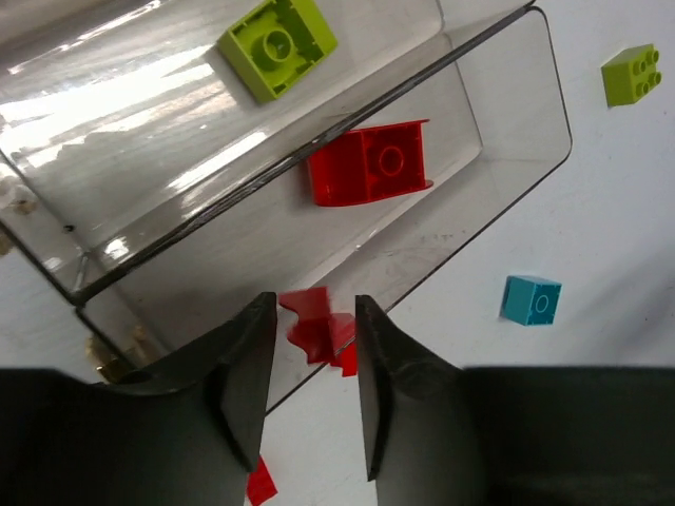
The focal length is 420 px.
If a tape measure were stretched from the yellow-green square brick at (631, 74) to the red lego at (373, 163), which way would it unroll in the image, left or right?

left

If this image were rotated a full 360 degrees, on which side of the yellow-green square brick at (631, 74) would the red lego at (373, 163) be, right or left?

left

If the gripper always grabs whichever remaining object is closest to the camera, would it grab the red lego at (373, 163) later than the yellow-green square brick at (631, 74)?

no

